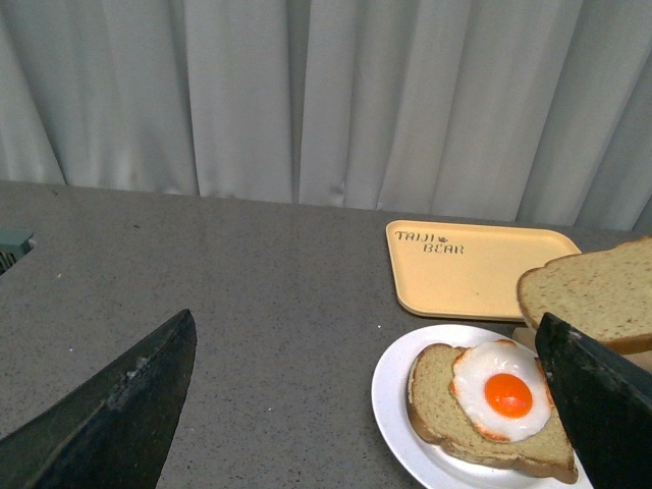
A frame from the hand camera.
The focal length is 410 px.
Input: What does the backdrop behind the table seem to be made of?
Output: Fabric, like a curtain
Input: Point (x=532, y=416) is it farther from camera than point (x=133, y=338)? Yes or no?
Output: No
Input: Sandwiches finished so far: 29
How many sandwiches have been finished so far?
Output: So far, 29 sandwiches have been finished.
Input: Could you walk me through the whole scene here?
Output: A dark grey tabletop stands in front of a pale grey curtain, with most of its left side empty. On the right, a white plate holds a slice of bread topped with a fried egg, and another slice is held up just above it. A pale orange tray with lettering on it lies behind the plate, and two dark gripper fingers reach in from the lower corners.
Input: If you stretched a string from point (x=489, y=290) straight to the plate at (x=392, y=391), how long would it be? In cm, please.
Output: 25.4
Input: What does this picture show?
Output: It shows a simple egg sandwich being put together on a dark table, with a second slice of bread held over the egg.
